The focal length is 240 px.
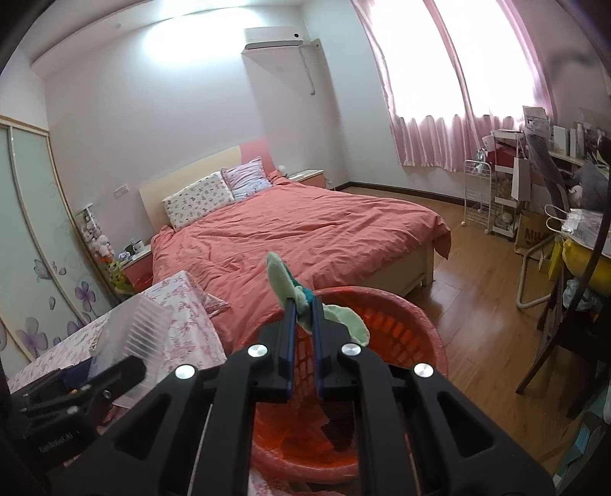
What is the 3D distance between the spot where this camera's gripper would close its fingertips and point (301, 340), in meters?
0.255

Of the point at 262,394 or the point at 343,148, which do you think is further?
the point at 343,148

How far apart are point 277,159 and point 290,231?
5.693 ft

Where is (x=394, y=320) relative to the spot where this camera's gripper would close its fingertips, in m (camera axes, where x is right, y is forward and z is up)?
(0.131, 0.186, -0.067)

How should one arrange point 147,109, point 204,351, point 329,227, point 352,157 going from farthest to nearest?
point 352,157, point 147,109, point 329,227, point 204,351

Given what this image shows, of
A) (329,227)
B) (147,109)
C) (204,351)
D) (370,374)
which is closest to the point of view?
(370,374)

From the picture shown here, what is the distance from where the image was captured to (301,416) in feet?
1.254

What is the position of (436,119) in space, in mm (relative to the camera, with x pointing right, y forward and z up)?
(1249, 1710, 1224)

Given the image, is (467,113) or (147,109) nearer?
(467,113)

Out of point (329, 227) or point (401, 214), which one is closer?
point (401, 214)

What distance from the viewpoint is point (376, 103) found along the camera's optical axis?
2.233 meters

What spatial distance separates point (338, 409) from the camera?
15.67 inches

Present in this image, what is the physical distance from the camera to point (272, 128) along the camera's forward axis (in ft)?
8.299

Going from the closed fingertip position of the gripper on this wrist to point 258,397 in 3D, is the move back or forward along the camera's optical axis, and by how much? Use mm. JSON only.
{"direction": "back", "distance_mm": 62}

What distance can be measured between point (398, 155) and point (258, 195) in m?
1.572

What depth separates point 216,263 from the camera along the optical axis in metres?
1.156

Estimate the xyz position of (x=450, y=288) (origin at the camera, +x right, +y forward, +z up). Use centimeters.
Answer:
(84.9, 116.6, -22.7)

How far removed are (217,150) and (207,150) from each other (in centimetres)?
11.2

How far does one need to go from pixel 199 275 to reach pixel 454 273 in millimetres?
1458

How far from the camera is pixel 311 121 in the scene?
8.998ft

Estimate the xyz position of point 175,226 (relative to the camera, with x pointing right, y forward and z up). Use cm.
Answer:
(-122.1, 198.6, 22.4)

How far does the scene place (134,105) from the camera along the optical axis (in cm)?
163.4

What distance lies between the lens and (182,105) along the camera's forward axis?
1927 mm

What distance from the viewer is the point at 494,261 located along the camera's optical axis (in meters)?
1.194

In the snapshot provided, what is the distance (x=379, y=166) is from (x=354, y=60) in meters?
1.418

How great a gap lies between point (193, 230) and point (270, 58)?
2.317 meters

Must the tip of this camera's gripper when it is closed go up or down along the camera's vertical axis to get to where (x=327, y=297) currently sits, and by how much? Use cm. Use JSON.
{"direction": "down", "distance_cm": 3.9}
